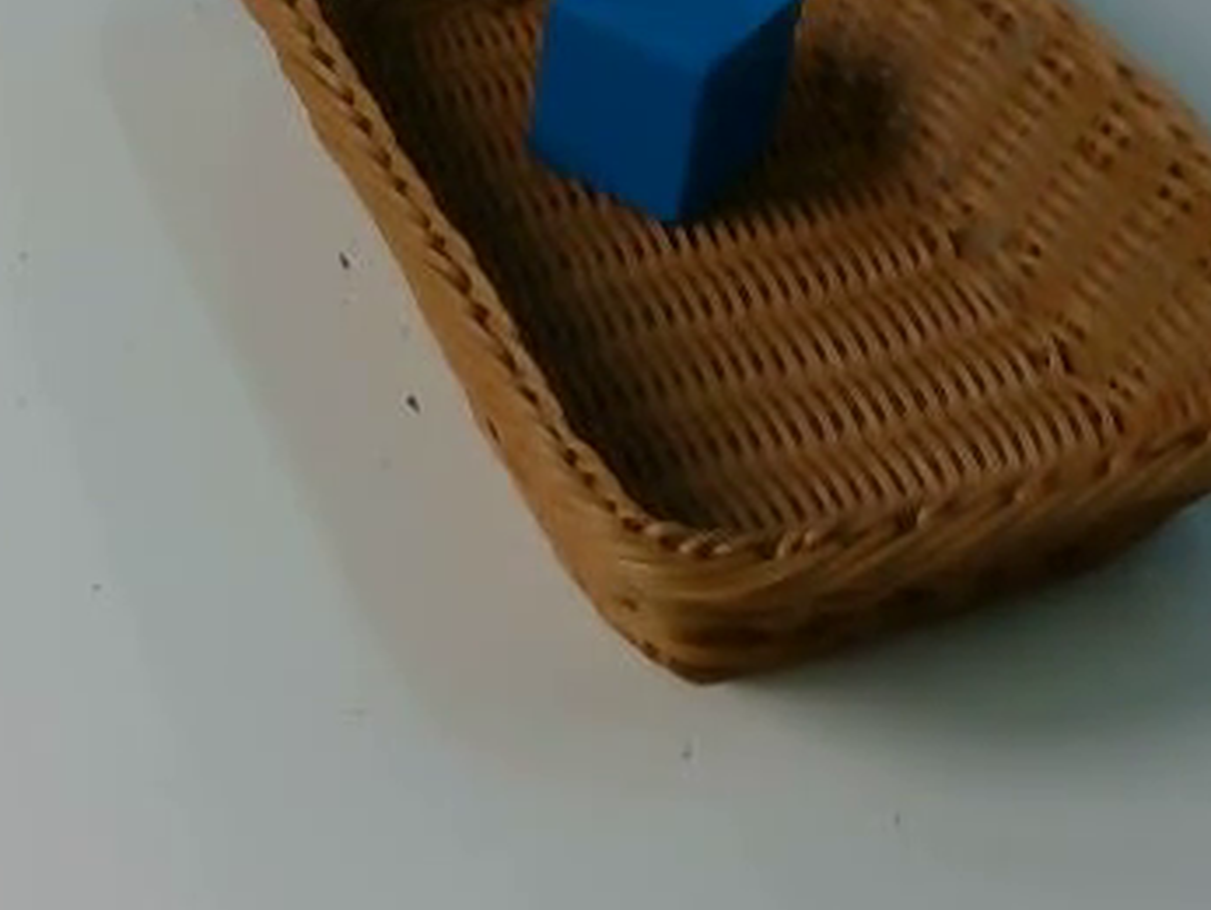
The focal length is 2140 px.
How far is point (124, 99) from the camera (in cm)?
62.5
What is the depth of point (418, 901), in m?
0.450
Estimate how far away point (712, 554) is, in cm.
43.2
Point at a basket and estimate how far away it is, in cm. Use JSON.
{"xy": [393, 232], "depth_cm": 51.0}
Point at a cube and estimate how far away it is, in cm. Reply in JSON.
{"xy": [663, 61], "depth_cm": 54.3}
